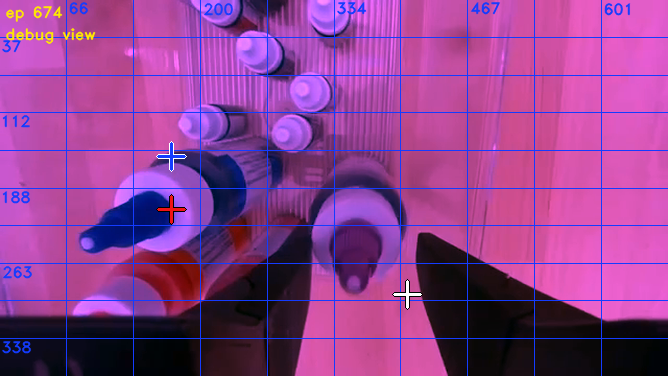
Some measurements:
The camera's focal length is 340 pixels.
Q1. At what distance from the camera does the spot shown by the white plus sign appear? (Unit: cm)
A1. 20.4 centimeters

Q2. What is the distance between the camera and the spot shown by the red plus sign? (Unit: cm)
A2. 10.3 centimeters

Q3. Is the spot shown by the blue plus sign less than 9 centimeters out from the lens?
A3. no

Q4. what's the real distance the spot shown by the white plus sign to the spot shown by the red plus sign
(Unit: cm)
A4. 14.8 centimeters

